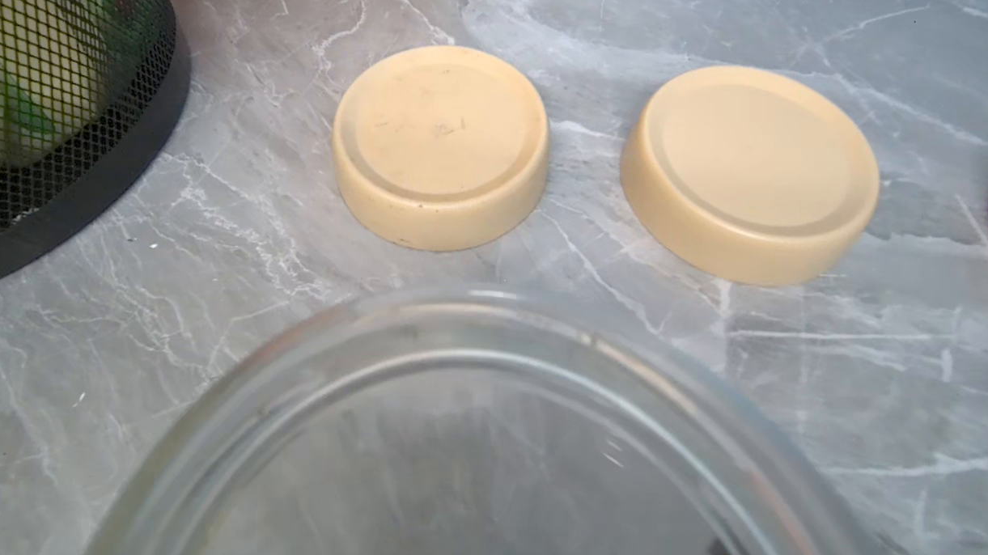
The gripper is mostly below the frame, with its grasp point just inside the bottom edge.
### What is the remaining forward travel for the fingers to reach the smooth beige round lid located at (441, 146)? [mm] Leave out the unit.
130

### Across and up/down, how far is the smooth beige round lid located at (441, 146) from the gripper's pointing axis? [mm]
left: 4 and up: 25

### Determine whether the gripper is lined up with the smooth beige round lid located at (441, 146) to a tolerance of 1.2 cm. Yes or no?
No.

